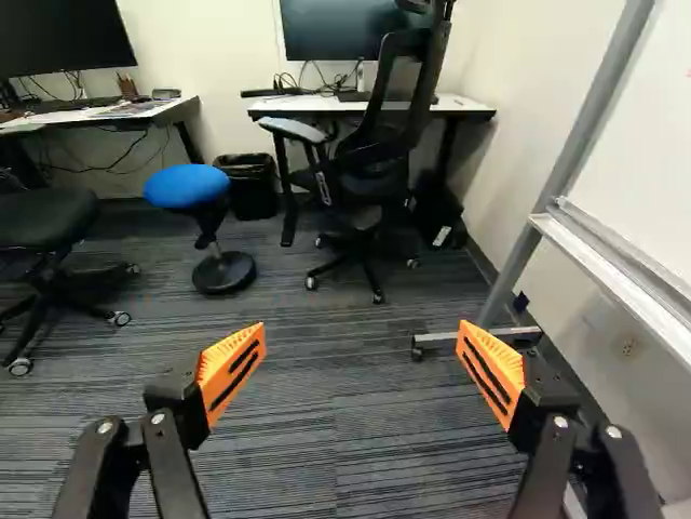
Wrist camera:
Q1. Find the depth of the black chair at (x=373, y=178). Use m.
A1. Its depth is about 1.07 m.

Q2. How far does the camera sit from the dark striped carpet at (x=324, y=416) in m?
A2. That's 0.92 m.

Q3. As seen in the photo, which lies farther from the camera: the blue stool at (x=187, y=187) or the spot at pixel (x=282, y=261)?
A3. Farther: the spot at pixel (x=282, y=261)

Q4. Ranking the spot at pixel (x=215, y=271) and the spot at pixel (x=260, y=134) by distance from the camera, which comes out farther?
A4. The spot at pixel (x=260, y=134) is farther.

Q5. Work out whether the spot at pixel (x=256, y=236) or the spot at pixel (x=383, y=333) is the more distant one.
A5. the spot at pixel (x=256, y=236)

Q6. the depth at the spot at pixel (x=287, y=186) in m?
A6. That's 1.78 m.

